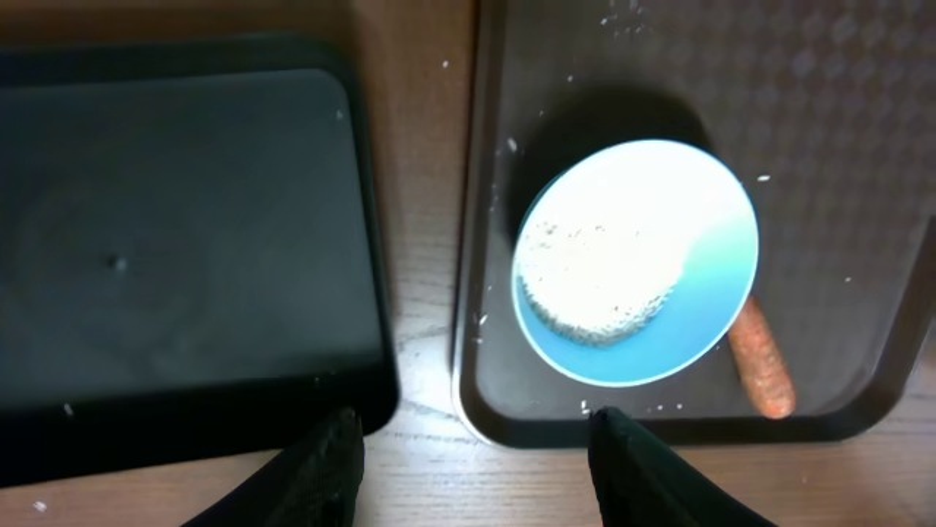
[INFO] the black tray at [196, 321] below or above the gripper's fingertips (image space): Above.
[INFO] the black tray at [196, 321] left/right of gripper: Left.
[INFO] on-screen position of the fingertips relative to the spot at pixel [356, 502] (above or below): Above.
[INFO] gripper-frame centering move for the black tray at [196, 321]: 14.4 centimetres to the left, 6.4 centimetres down.
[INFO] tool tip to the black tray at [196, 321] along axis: 13.8 centimetres.
